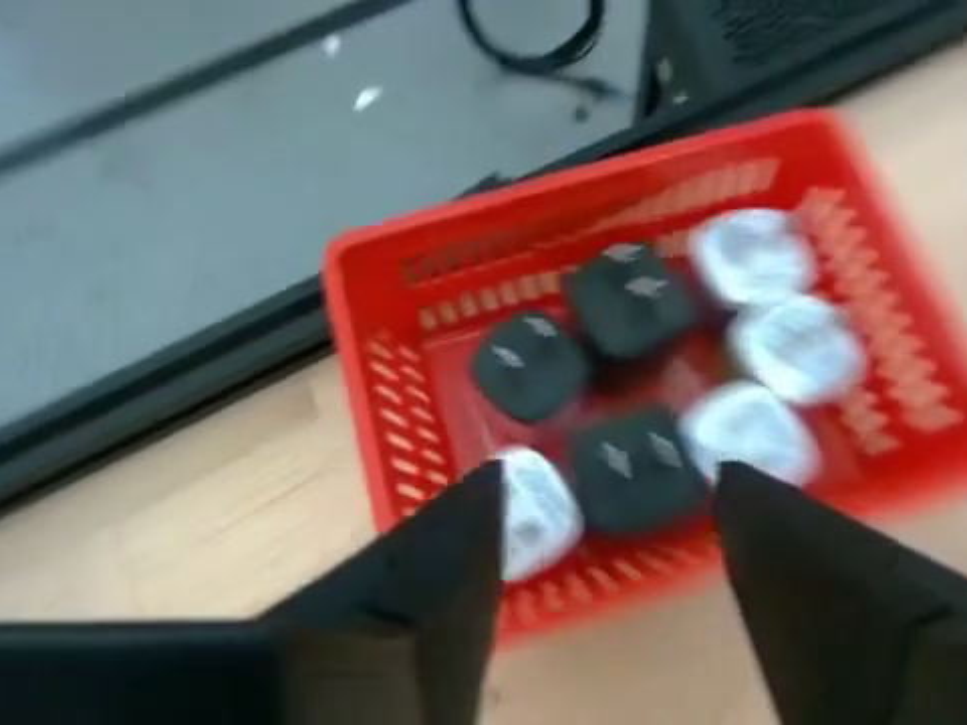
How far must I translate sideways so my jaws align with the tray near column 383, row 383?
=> Should be 5.4cm to the left.
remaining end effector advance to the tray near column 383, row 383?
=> The tray near column 383, row 383 is 6.3cm ahead.
